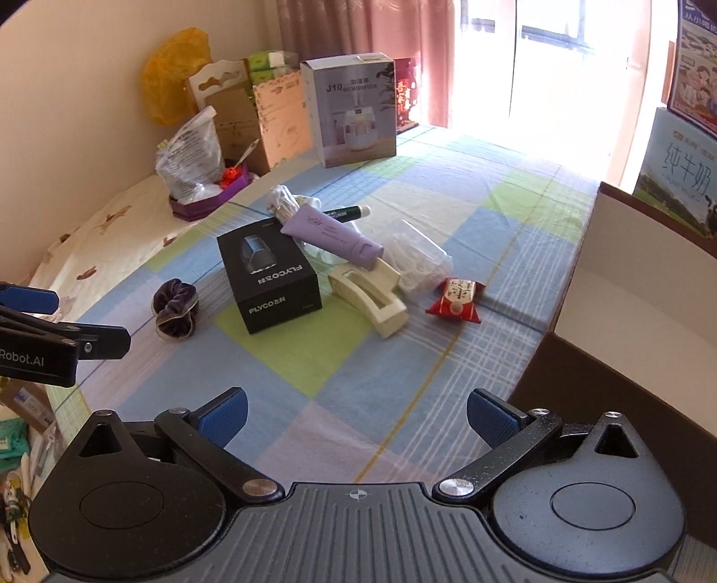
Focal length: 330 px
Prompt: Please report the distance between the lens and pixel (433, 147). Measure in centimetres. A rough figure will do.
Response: Roughly 54cm.

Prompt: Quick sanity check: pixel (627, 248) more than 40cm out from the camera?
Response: no

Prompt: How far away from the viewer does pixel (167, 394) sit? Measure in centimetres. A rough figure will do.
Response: Approximately 26cm.

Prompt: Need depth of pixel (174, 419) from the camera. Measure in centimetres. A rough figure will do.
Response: Its depth is about 8cm.

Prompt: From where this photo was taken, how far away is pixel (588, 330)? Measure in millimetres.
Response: The camera is 265mm from pixel (588, 330).

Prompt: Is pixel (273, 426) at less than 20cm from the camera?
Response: no

